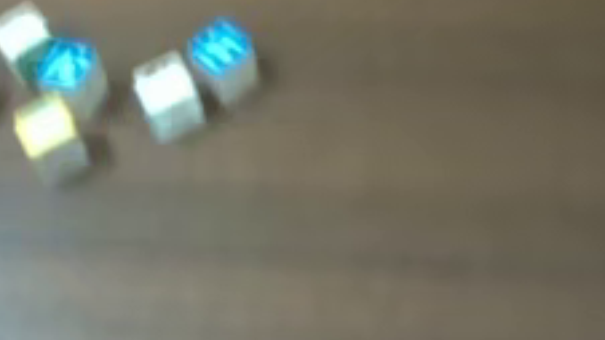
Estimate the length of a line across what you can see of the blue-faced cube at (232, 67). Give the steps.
True size ≈ 4.9 cm
Endpoints: (204, 27), (250, 93)
Size in the image = √((250 − 204)² + (93 − 27)²) = 80 px
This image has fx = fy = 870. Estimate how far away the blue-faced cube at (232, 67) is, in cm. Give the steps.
Depth = focal length × true size ÷ size in the image = 870 × 4.9 ÷ 80 = 53.3 cm
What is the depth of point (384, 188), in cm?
47.8
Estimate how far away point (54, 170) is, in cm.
50.5
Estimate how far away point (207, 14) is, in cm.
59.1
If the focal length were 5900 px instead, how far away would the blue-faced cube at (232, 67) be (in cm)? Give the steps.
Depth = focal length × true size ÷ size in the image = 5900 × 4.9 ÷ 80 = 361.4 cm
